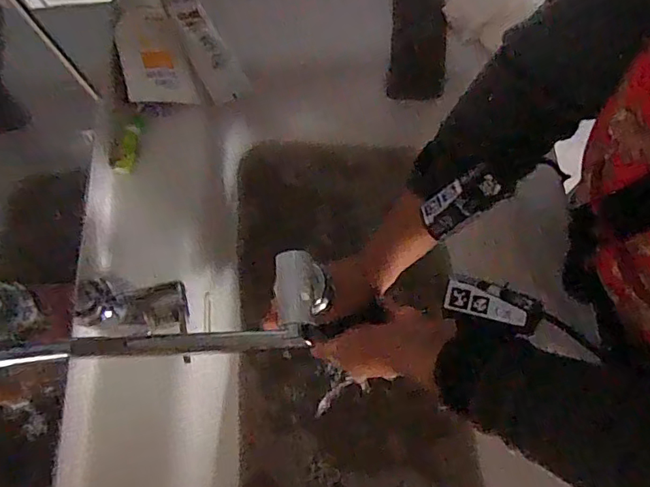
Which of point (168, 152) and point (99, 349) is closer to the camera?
point (99, 349)

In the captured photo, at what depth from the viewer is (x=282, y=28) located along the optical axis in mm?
614

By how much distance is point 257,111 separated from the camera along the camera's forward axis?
61.3 cm

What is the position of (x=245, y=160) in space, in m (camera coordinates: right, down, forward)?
(-0.098, -0.103, 0.625)

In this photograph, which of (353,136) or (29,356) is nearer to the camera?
(29,356)

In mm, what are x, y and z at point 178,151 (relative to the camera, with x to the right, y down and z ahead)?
(-170, -108, 591)

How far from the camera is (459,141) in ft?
1.355

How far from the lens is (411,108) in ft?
2.089

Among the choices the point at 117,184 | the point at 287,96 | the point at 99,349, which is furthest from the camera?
the point at 287,96

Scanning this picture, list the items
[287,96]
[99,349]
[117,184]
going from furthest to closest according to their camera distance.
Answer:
[287,96] → [117,184] → [99,349]

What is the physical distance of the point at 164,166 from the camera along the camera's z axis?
0.585 meters

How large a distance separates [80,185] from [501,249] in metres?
0.498

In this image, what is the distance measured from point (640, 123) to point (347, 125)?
0.428 m

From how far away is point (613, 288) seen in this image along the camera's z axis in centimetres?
29.1

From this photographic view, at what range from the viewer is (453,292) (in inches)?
15.21

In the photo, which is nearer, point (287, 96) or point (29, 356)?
point (29, 356)

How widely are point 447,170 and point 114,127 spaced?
360 mm

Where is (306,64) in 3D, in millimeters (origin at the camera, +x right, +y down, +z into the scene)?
(-22, -219, 611)

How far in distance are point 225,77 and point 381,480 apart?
489 mm

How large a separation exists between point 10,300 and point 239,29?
1.271ft

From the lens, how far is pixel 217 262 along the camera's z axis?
0.581 metres

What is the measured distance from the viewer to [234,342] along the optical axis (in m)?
0.355

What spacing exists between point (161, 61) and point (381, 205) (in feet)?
1.040
